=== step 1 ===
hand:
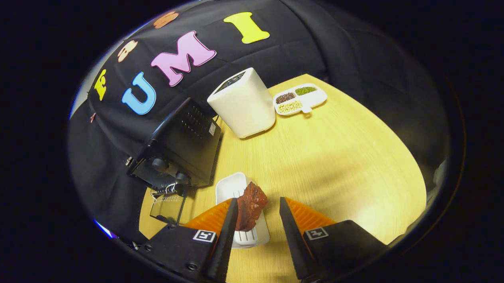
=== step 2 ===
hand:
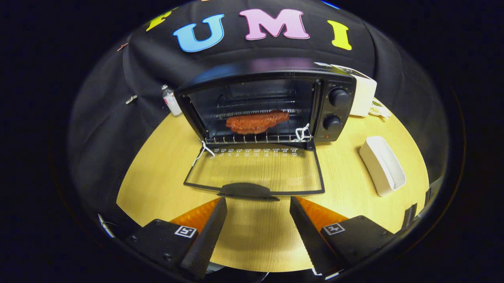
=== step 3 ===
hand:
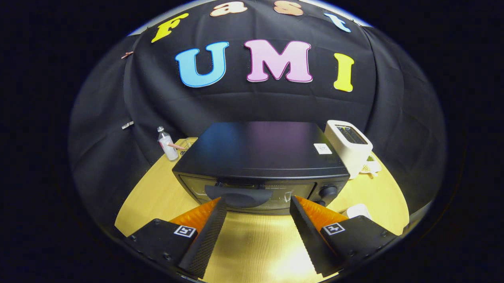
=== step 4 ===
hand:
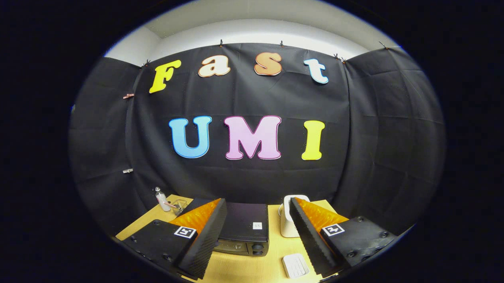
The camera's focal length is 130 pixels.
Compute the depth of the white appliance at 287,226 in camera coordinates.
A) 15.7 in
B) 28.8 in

A) 15.7 in

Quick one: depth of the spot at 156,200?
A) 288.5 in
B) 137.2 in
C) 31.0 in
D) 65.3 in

C) 31.0 in

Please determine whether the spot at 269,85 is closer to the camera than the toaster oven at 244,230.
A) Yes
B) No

B) No

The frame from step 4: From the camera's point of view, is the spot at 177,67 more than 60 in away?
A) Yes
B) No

B) No

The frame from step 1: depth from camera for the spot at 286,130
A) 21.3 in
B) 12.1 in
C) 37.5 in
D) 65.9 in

B) 12.1 in

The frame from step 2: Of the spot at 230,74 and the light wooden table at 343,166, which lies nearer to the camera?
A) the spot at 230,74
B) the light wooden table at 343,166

A) the spot at 230,74

